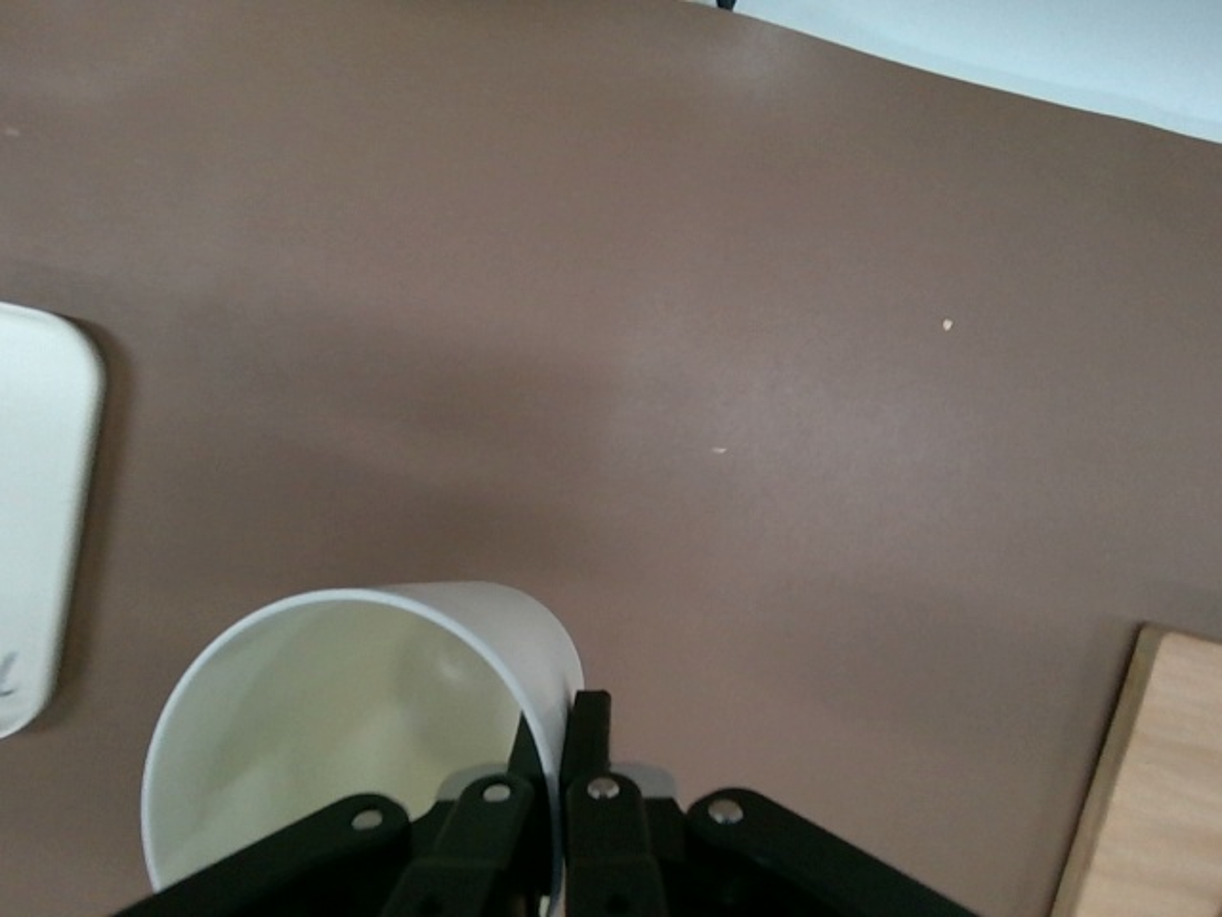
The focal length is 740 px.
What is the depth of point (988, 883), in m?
0.379
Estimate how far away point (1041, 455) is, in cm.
36.3
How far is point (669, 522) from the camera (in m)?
0.369
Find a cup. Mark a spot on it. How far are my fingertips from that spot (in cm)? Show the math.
Where the fingertips would meet: pixel (567, 730), depth ≈ 16.4 cm
Cup: pixel (340, 692), depth ≈ 18.8 cm
Ahead = object depth − fingertip depth = 18.8 − 16.4 = 2.4 cm
Right of the fingertips ≈ -6.0 cm
Down from the fingertips ≈ -0.1 cm
Straight-line distance = √(ahead² + right² + down²) = √(2.4² + (-6.0)² + (-0.1)²) = 6.5 cm
